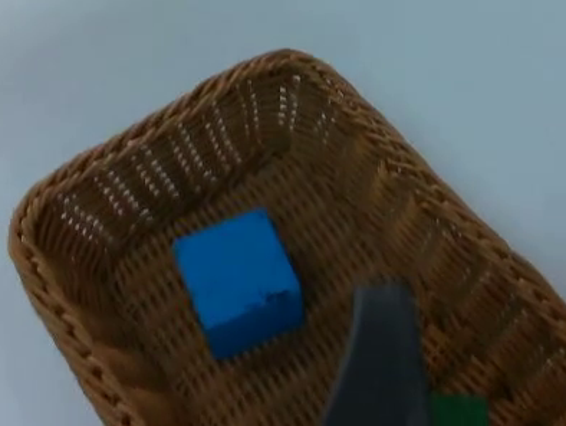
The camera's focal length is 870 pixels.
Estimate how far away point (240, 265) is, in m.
0.423
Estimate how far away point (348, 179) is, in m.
0.489
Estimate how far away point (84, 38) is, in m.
0.582
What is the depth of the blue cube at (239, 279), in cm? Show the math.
Physical span ≈ 6.4 cm
Edge pixels: (218, 225), (264, 339)
Span in pixels = √((264 - 218)² + (339 - 225)²) = 123 px
Distance = focal length · physical span / span in pixels = 870 · 6.4 / 123 = 45.3 cm
